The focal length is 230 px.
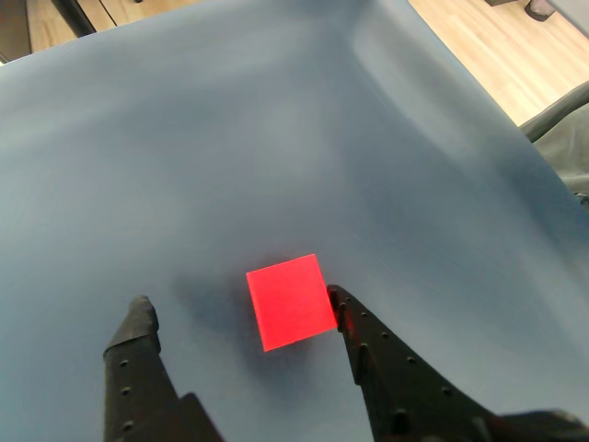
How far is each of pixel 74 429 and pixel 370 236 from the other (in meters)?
0.206

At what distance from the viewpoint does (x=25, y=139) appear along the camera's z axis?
159mm

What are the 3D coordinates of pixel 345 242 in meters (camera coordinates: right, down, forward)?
(0.038, 0.015, 0.150)

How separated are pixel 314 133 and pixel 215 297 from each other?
0.432ft

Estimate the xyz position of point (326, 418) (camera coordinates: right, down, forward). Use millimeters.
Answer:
(21, 111, 127)

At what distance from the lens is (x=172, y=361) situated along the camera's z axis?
131 millimetres

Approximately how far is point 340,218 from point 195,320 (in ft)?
0.364

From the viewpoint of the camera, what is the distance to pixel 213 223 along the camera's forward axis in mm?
151

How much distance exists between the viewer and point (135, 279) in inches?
5.56

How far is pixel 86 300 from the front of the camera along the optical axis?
0.451 feet

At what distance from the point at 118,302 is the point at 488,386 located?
0.226m

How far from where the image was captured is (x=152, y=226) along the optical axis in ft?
0.489

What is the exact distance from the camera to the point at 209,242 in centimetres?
14.8

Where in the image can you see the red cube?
(290, 300)

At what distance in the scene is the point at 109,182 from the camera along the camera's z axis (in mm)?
155
